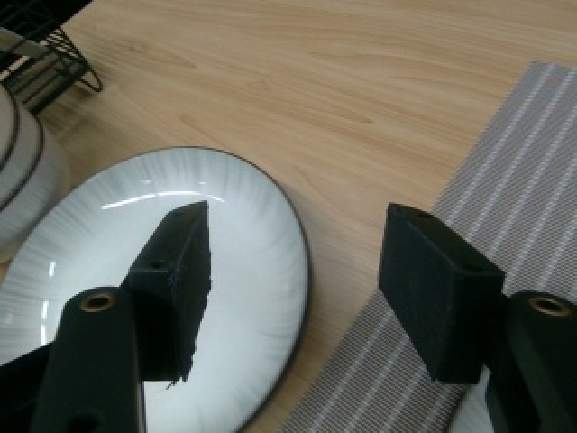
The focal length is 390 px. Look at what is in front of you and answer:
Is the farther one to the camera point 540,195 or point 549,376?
point 540,195

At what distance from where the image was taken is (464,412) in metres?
0.150

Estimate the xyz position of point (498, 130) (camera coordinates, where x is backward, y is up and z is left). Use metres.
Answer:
(-0.254, 0.053, -0.130)

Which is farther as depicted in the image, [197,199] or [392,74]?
[392,74]

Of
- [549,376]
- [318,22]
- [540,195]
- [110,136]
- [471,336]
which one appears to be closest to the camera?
[549,376]

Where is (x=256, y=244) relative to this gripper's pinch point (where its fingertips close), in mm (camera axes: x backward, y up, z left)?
(-109, -9, 18)

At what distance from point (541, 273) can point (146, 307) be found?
201mm

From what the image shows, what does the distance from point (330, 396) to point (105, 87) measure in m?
0.336

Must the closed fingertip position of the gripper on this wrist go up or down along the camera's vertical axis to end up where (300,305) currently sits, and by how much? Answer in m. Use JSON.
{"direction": "down", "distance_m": 0.034}

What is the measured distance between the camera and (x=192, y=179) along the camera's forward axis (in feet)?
0.812

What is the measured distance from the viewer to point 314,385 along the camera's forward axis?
194 mm

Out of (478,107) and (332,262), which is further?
(478,107)

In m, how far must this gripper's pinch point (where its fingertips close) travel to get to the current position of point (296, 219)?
0.086

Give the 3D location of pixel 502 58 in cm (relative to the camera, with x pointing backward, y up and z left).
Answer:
(-28.6, 11.1, -14.9)

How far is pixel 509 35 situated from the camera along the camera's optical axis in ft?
0.975

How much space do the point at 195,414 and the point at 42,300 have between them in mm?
121

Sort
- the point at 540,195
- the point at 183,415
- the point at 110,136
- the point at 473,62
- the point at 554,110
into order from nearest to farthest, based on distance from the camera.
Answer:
the point at 183,415 → the point at 540,195 → the point at 554,110 → the point at 473,62 → the point at 110,136

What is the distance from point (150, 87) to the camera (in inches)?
13.76

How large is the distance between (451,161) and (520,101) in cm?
6.5

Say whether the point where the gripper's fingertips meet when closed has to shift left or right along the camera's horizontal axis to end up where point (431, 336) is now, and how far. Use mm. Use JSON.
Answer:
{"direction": "right", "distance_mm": 29}

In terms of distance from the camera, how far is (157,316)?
0.071 metres

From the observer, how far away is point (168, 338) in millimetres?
72

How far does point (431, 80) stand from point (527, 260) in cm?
14.5

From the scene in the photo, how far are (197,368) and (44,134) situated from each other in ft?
0.584

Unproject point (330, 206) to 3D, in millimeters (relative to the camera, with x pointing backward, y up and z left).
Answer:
(-247, 6, -26)

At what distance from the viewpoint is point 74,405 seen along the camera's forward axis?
0.154ft

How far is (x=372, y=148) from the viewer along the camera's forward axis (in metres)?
0.265
